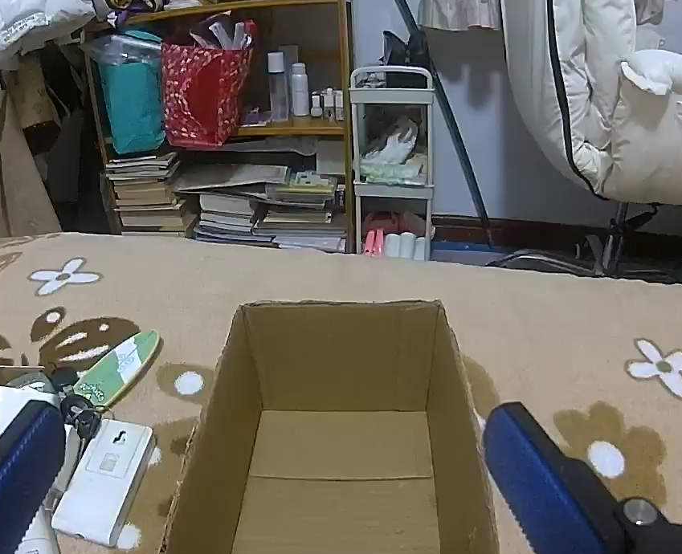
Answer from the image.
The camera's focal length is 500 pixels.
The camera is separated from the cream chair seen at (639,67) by 0.588 meters.
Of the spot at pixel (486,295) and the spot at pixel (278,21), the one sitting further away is the spot at pixel (278,21).
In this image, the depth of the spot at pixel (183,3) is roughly 1.107 meters.
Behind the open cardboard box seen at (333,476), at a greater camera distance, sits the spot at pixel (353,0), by 0.900 meters.
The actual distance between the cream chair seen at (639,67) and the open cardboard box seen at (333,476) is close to 0.681 meters.
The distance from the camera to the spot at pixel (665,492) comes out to 0.305 meters.
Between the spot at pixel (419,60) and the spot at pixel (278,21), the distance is 0.416 meters.
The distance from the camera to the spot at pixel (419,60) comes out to 1.053 meters.
